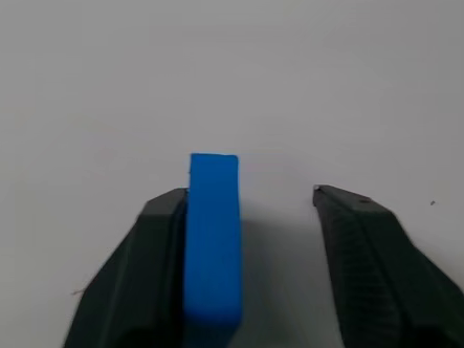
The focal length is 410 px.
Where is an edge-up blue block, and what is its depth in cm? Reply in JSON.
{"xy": [213, 247], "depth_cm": 7.5}
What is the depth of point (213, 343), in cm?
7.8
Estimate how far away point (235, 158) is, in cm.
8.8
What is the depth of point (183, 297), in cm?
6.9
